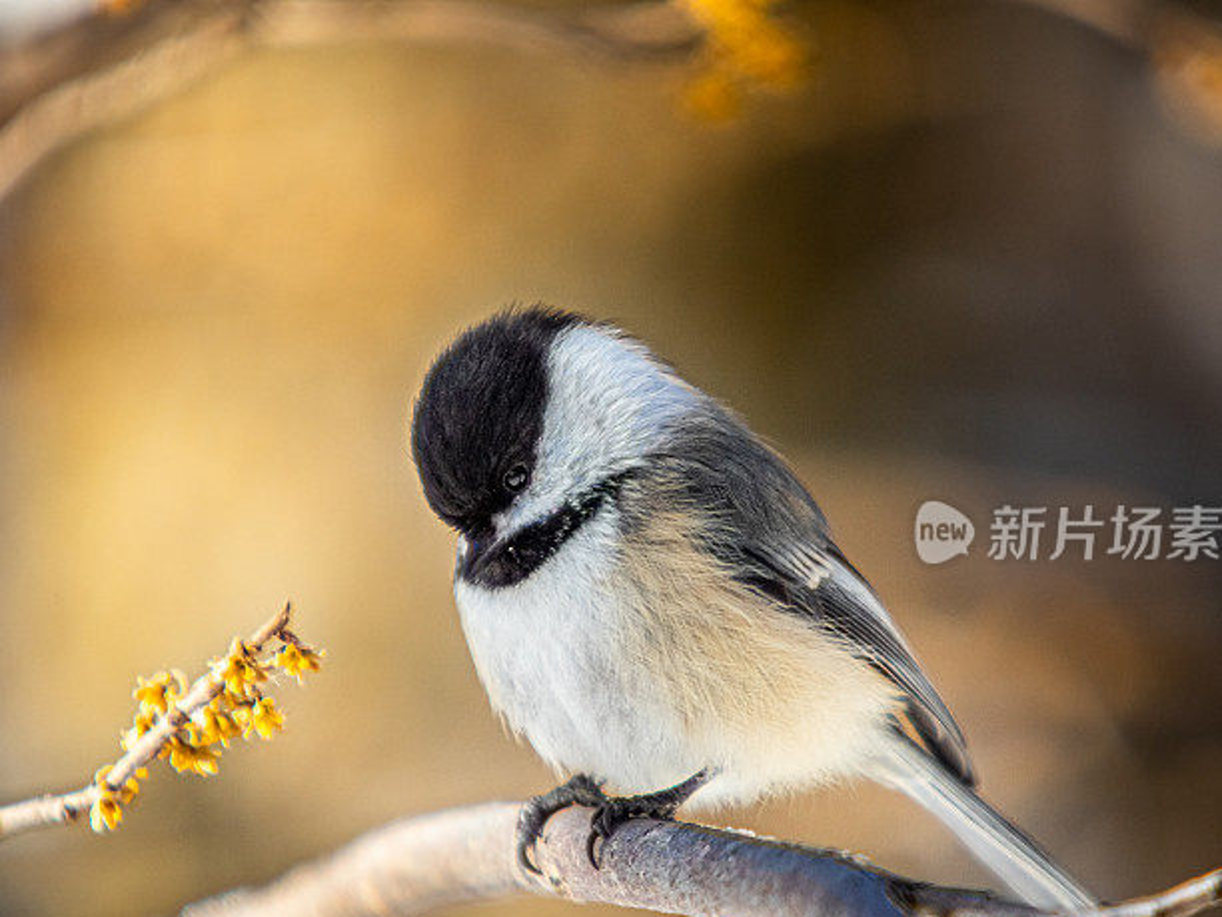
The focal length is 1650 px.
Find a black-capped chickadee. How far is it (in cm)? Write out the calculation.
Location: (669, 596)
Opposite edges: (430, 374), (1089, 902)
Size in the image = sqrt((1089 - 430)^2 + (902 - 374)^2) = 844 px
Physical size: about 11.5 cm
Depth = focal length * physical size / size in the image = 1650 * 11.5 / 844 = 22.5 cm
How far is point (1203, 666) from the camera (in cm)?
27.2
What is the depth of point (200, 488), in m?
0.299
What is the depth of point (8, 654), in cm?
28.9
